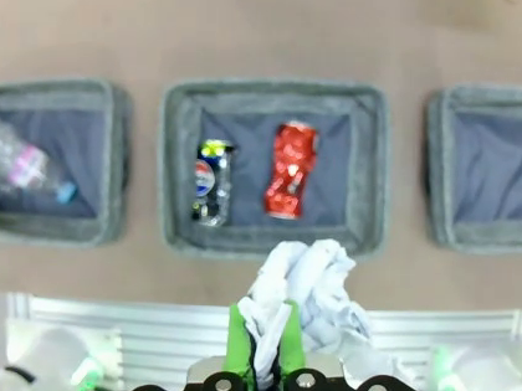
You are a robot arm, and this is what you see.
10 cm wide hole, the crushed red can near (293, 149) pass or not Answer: yes
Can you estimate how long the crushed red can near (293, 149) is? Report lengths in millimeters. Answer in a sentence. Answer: The estimated length of the crushed red can near (293, 149) is 126 mm.
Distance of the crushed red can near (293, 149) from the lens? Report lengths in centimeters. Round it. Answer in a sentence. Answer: The crushed red can near (293, 149) sits 58 cm from the camera.
